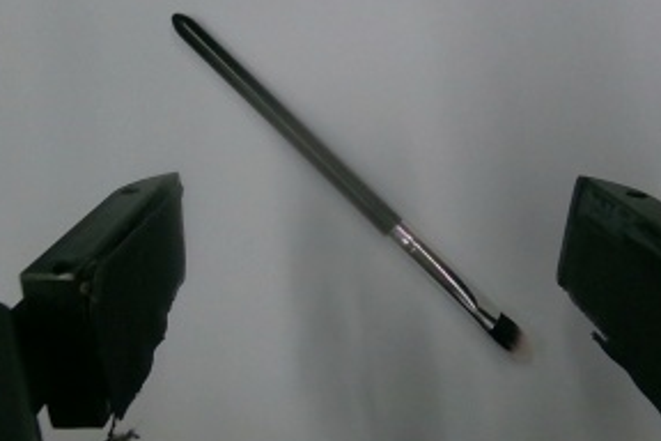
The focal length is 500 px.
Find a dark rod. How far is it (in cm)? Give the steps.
Position in the image: (496, 325)
Endpoints: (173, 17), (519, 346)
Size in pixels = sqrt((519 - 173)^2 + (346 - 17)^2) = 477 px
Physical size: about 15.5 cm
Depth = focal length * physical size / size in pixels = 500 * 15.5 / 477 = 16.2 cm
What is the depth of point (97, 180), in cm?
16.8
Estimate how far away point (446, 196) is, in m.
0.16
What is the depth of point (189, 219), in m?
0.16
